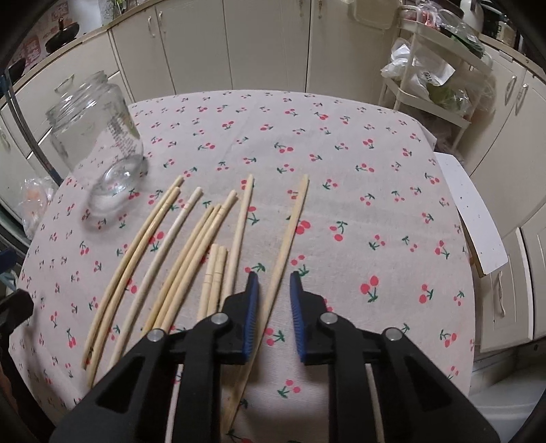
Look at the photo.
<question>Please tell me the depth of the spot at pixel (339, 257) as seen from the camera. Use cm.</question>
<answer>13.4 centimetres</answer>
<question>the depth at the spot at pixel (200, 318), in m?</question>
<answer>0.112 metres</answer>
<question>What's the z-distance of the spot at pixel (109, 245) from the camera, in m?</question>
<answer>0.140 metres</answer>
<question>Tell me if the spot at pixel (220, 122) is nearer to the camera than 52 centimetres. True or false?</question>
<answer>True</answer>
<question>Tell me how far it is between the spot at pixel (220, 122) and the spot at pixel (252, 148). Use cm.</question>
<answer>6.8 centimetres</answer>
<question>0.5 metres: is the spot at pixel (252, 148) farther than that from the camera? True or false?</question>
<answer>False</answer>
